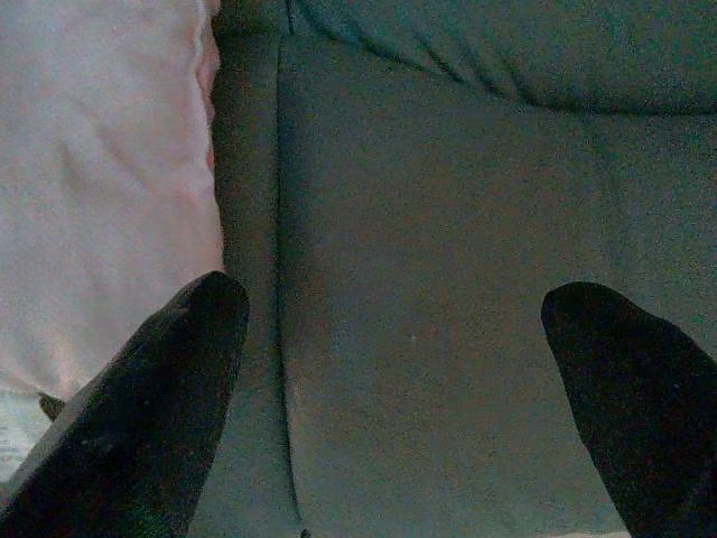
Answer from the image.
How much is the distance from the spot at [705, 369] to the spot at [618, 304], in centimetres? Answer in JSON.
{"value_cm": 2.2}
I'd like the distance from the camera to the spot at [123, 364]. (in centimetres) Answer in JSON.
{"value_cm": 6.7}
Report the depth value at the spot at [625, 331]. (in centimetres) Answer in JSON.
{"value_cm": 7.7}
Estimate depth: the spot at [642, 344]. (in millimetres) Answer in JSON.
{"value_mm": 73}
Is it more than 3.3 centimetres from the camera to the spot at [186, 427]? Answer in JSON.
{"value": true}
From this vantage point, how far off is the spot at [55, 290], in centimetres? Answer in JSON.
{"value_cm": 15.9}
